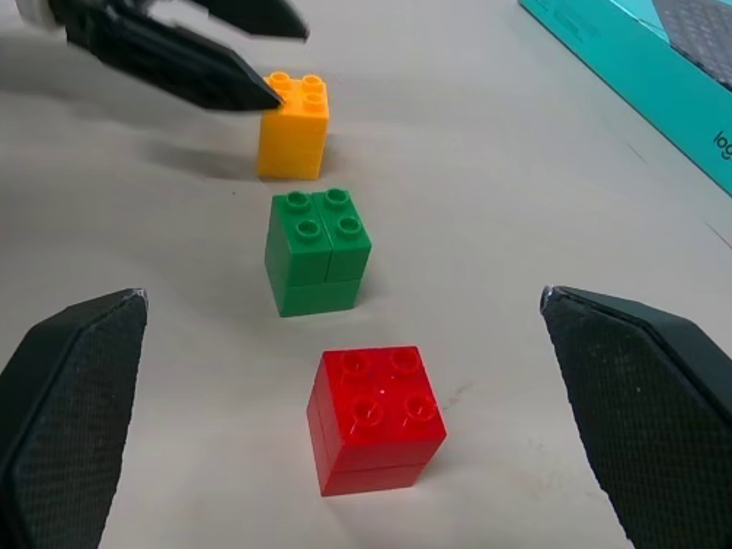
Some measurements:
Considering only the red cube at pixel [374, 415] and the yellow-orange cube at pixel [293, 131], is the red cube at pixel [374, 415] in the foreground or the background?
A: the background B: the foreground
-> B
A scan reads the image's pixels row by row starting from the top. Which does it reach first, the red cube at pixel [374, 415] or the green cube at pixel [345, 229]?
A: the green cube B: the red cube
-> A
